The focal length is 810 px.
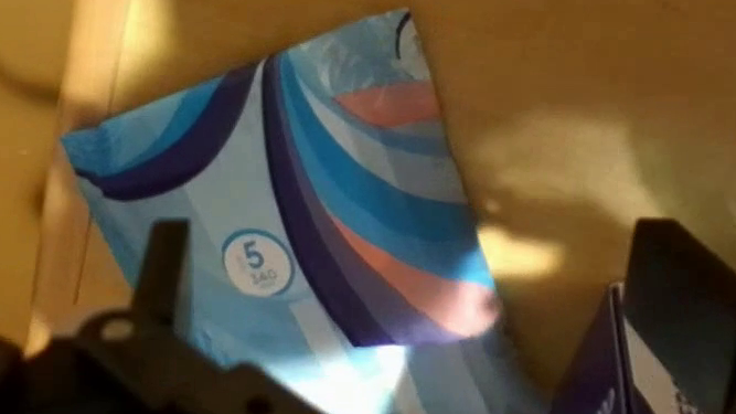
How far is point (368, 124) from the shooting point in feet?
0.724

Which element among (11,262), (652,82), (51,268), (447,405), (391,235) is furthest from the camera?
(11,262)

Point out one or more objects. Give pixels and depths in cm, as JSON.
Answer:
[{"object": "light blue pouch", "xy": [258, 199], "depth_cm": 23.5}]

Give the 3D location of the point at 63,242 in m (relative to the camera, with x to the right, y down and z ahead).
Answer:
(-0.107, 0.013, 0.274)

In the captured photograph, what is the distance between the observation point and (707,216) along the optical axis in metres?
0.221

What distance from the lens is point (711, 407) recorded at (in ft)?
0.471

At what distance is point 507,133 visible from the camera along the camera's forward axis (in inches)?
8.72

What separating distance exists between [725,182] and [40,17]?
25.8 centimetres

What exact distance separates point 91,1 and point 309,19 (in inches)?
2.72

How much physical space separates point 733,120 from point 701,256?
7.5 centimetres

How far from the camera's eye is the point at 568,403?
0.236 m

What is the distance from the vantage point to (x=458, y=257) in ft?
0.765

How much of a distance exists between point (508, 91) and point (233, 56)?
0.250 feet

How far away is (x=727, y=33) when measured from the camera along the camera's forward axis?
0.200 meters

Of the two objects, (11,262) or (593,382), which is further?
(11,262)

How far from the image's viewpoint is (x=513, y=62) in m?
0.212

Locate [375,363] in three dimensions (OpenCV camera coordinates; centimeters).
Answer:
(0.2, 4.7, 25.2)

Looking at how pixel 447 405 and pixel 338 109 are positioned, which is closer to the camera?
pixel 338 109
